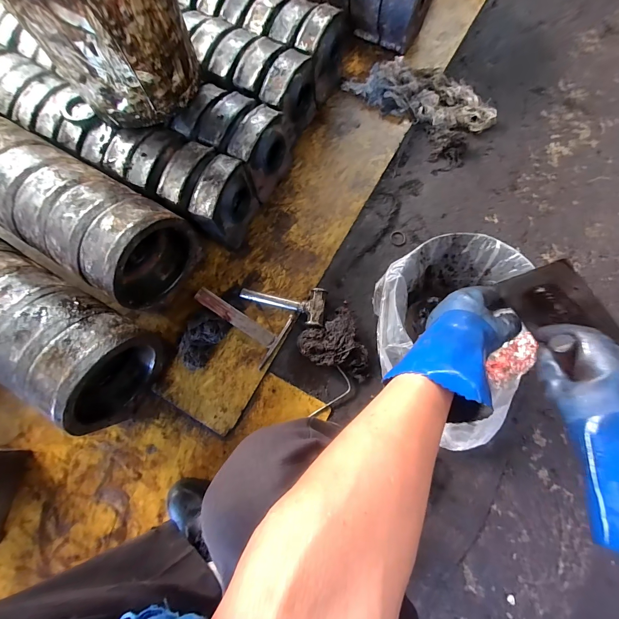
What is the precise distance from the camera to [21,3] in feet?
1.531

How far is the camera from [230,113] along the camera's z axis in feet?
2.269

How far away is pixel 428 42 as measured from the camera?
0.949 metres

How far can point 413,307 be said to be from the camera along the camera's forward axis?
27.65 inches

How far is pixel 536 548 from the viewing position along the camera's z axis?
0.633 metres

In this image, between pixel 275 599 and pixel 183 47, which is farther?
pixel 183 47

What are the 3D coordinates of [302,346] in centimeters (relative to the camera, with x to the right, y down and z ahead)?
(-1.5, 8.5, 71.4)

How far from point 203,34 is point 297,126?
11.54 inches

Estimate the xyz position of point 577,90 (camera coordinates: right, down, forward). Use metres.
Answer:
(0.774, -0.634, 0.899)

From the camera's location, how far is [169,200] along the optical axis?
26.45 inches

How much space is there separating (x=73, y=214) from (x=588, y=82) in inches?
54.36

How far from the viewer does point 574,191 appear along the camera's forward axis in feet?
2.720

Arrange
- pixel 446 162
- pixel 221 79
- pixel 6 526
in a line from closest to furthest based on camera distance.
pixel 6 526 → pixel 221 79 → pixel 446 162

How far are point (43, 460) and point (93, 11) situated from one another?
32.83 inches

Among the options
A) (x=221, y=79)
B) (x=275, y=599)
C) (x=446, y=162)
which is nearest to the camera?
(x=275, y=599)

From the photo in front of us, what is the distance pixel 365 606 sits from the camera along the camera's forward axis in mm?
170

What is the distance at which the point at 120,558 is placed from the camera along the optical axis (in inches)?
18.71

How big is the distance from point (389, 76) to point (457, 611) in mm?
1269

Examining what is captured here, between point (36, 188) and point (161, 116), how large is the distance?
291mm

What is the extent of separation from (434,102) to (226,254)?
0.713 meters

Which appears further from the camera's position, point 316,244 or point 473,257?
point 316,244

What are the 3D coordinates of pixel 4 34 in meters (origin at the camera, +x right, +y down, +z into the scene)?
(-0.763, -0.688, 0.778)

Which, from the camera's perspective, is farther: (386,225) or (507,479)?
(386,225)
